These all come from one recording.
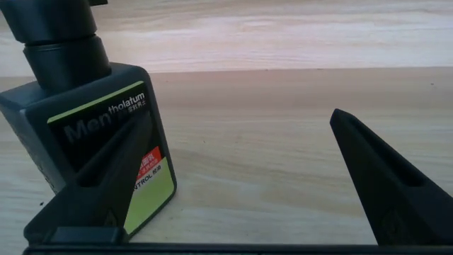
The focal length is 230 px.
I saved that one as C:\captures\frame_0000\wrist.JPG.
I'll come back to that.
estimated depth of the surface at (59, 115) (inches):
3.8
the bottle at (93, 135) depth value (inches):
4.3
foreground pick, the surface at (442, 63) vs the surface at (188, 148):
surface at (188, 148)
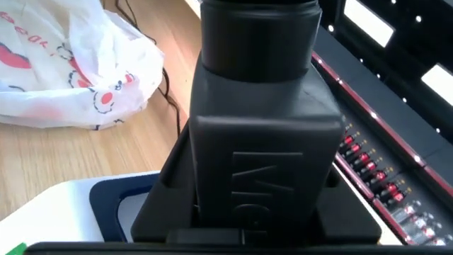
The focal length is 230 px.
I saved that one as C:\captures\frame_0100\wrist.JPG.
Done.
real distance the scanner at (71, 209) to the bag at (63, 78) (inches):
8.2
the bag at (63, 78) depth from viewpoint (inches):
10.1
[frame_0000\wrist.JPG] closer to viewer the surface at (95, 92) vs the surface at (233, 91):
surface at (95, 92)
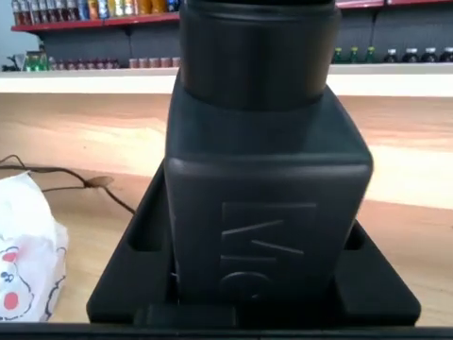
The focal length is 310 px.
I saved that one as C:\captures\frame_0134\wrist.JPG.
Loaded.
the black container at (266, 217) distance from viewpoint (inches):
2.4
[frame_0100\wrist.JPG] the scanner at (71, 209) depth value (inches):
4.2
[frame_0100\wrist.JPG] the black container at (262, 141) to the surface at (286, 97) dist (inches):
0.5
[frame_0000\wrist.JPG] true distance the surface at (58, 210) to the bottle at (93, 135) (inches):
2.0
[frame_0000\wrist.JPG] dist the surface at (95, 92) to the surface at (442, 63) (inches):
18.2
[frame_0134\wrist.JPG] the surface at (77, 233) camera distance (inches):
15.8
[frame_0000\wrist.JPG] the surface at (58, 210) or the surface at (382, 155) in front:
surface at (58, 210)
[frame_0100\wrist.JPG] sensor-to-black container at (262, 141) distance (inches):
2.2
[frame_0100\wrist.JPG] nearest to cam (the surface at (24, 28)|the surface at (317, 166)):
surface at (317, 166)
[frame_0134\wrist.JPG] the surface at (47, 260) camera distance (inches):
10.4
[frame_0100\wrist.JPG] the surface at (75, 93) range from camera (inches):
7.0
